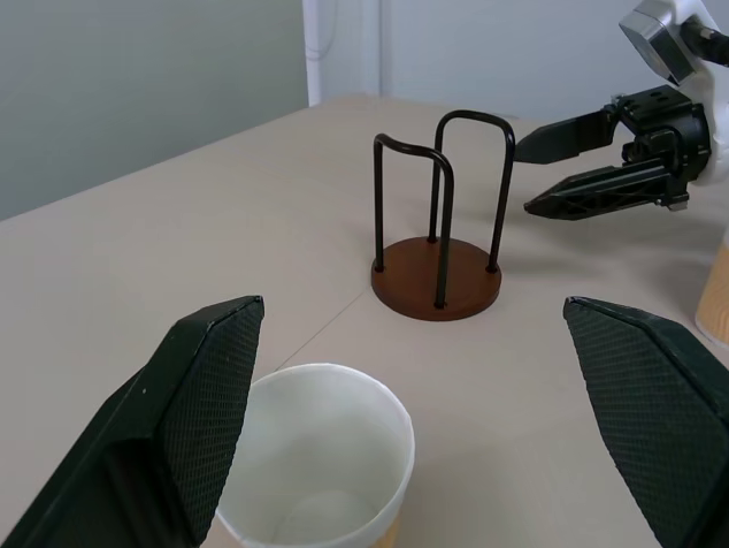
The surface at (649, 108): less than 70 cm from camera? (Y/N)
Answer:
Y
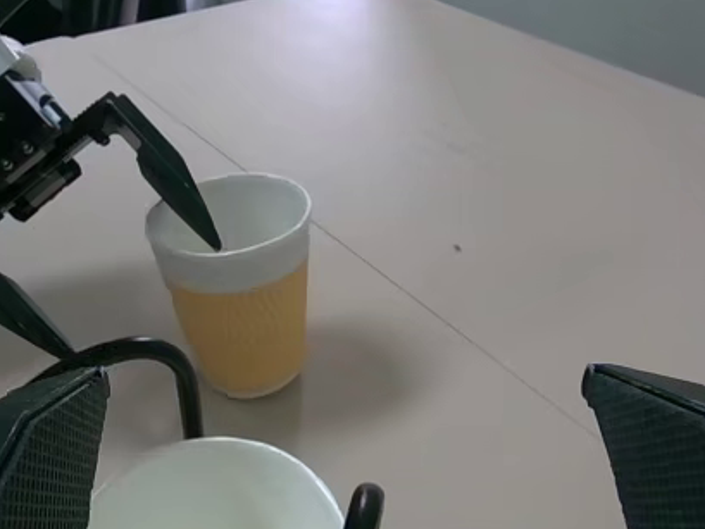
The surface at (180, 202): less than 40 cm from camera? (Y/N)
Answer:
Y
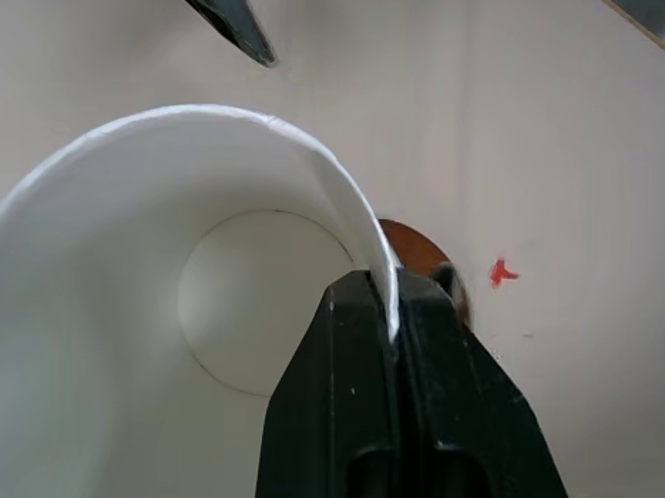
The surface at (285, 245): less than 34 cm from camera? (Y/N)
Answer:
Y
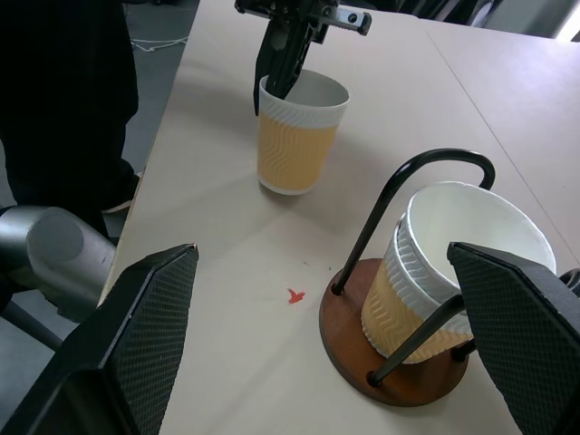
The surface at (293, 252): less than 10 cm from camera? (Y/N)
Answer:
N
